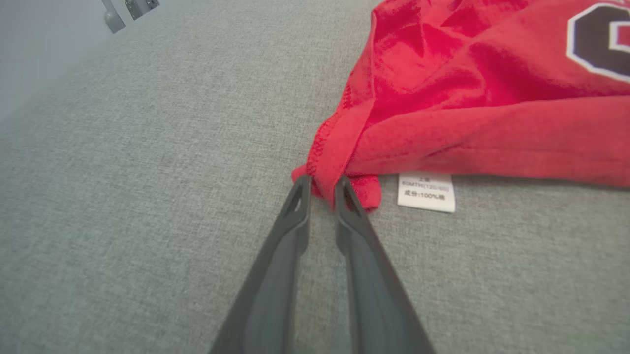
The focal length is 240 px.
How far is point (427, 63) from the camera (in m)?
0.156
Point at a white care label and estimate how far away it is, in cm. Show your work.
Location: (425, 187)
Opposite edges: (398, 187), (453, 194)
Span in the image = √((453 - 398)² + (194 - 187)²) = 55 px
Real span ≈ 2.6 cm
Depth = focal length · real span / span in the image = 240 · 2.6 / 55 = 11.3 cm
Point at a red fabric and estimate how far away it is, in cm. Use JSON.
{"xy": [471, 100], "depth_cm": 11.8}
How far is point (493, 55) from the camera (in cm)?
11.9
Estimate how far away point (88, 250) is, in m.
0.110
